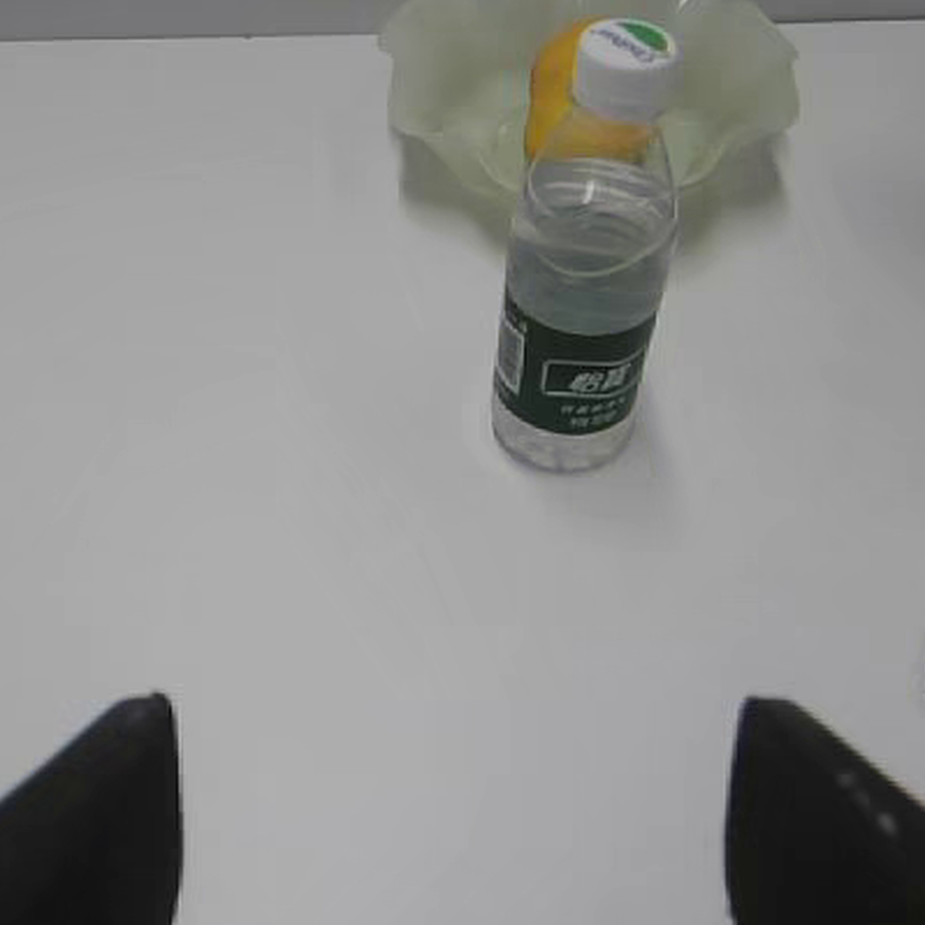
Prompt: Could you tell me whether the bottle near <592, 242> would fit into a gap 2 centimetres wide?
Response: no

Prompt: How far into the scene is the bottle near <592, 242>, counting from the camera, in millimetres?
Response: ~373 millimetres

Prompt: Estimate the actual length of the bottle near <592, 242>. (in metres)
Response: ~0.168 metres

